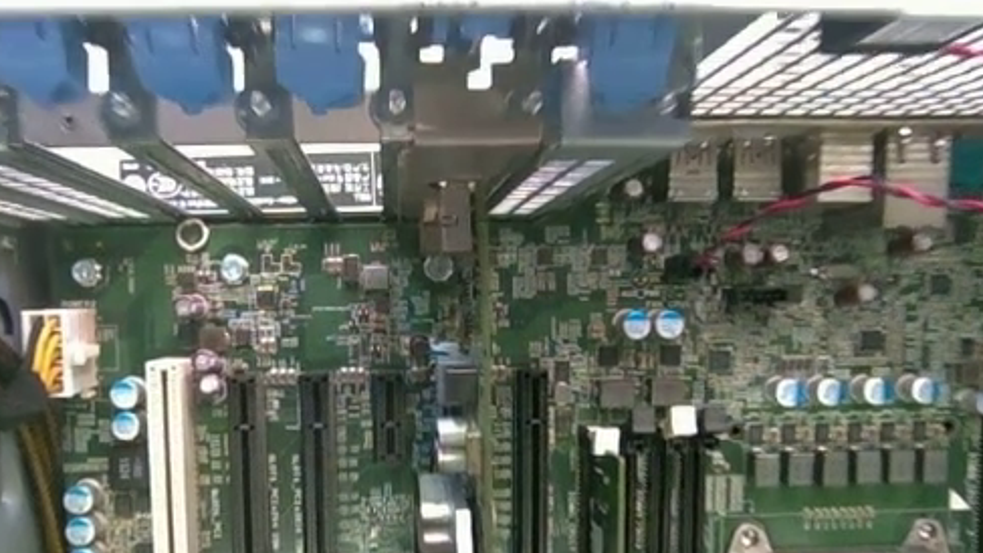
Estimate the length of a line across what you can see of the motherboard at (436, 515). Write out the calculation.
True size ≈ 27.1 cm
Edges: (69, 539), (978, 482)
Size in pixels = √((978 − 69)² + (539 − 482)²) = 911 px
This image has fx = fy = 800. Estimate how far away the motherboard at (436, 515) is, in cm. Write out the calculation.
Depth = focal length × true size ÷ size in pixels = 800 × 27.1 ÷ 911 = 23.8 cm
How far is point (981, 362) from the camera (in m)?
0.238
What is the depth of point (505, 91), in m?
0.118
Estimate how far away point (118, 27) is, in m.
0.111
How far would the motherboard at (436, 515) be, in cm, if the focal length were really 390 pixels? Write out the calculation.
Depth = focal length × true size ÷ size in pixels = 390 × 27.1 ÷ 911 = 11.6 cm
